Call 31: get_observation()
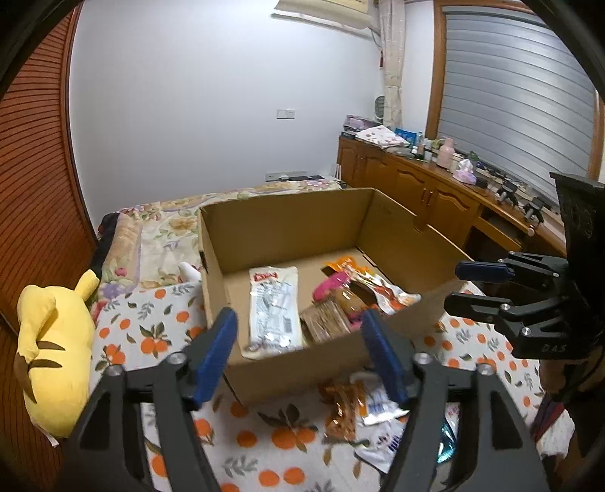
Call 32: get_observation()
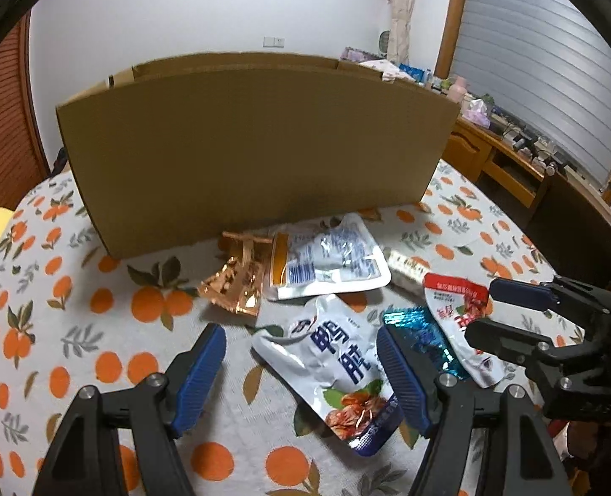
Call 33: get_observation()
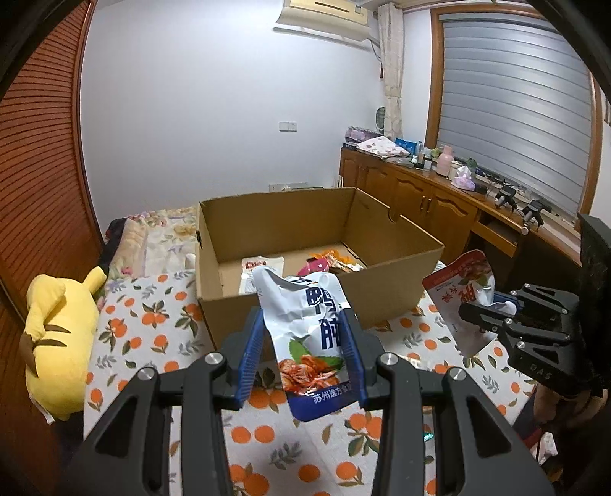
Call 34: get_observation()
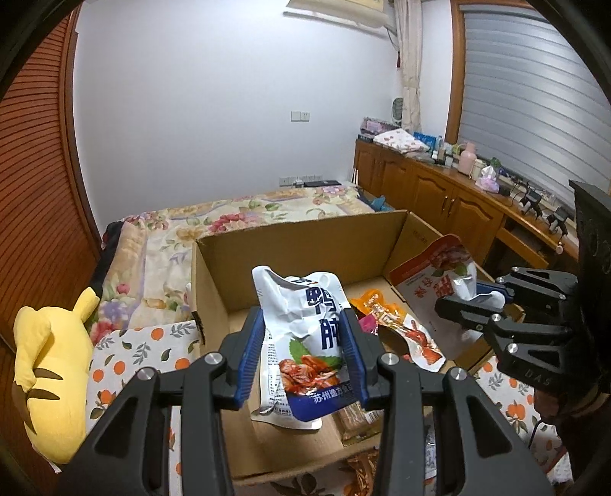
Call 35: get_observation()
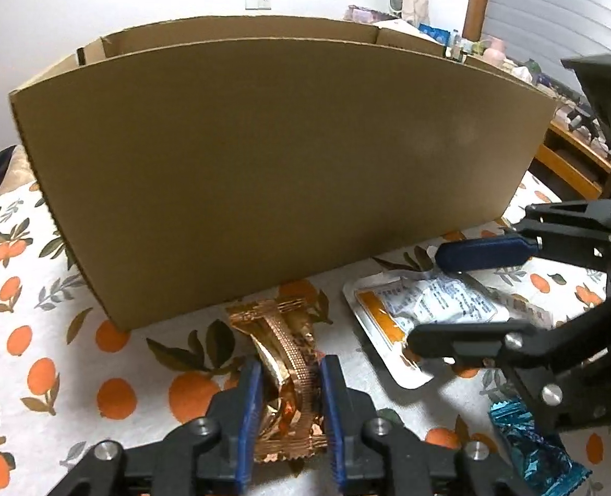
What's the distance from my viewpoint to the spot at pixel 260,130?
10.0 centimeters, roughly.

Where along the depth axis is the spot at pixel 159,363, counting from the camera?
Its depth is about 12.8 centimeters.

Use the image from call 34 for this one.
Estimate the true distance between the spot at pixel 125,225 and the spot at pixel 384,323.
104.9 centimeters

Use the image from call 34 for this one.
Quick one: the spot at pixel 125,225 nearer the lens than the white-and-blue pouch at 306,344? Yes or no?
No.

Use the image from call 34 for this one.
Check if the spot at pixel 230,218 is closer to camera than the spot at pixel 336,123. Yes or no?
Yes.

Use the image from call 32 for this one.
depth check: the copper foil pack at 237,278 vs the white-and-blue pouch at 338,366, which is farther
Looks like the copper foil pack.

